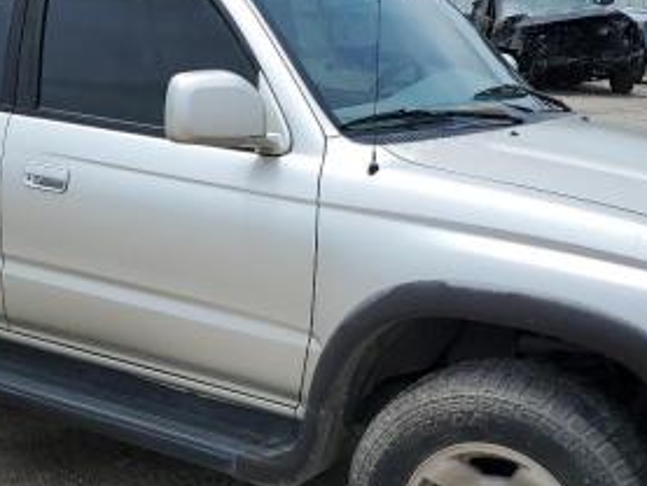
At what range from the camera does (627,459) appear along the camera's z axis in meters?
3.31

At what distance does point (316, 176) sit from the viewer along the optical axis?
3.72 meters

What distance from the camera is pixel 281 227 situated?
3769mm

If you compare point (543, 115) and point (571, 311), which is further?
point (543, 115)

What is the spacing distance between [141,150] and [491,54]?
1.49 meters

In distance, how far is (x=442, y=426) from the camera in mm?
3470

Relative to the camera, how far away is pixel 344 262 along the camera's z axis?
144 inches

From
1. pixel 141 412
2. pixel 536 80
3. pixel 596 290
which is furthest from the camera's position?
pixel 536 80

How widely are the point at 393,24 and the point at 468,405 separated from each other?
1507 mm

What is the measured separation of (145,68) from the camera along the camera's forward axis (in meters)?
4.17

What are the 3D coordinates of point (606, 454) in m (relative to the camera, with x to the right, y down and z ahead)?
(0.67, 0.51, 3.30)

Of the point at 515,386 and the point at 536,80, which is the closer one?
the point at 515,386

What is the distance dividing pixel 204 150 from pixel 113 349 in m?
0.75

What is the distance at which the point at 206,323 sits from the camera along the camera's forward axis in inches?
156

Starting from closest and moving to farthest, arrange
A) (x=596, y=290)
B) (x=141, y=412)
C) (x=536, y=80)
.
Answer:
(x=596, y=290) < (x=141, y=412) < (x=536, y=80)

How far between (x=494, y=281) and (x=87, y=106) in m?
1.51

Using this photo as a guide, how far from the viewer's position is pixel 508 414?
339 cm

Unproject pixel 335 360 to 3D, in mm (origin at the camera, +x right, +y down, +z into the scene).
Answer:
(31, 316, 3659)

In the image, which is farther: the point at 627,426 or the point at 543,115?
the point at 543,115

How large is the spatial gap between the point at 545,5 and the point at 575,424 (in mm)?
18476

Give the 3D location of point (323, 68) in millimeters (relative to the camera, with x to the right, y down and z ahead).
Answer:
(-2, -501, 3993)

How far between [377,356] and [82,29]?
145 cm

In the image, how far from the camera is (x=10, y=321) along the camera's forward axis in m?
4.47
